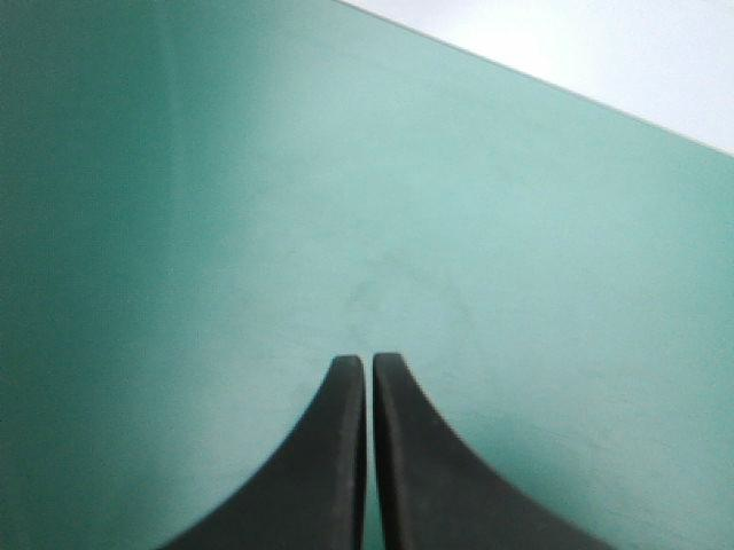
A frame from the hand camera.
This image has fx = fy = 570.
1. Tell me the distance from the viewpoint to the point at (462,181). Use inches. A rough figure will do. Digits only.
19
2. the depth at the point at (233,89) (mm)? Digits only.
420
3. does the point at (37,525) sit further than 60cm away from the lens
Nope
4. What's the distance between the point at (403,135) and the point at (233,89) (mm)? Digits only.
138
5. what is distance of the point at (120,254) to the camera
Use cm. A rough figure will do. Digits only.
35
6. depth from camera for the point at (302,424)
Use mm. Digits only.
88
